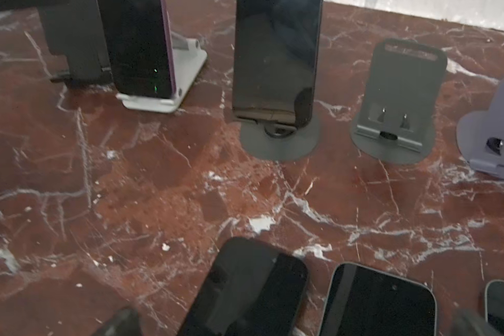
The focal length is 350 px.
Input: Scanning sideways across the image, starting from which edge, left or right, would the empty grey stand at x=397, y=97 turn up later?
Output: Left
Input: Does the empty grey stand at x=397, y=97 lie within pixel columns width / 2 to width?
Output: Yes
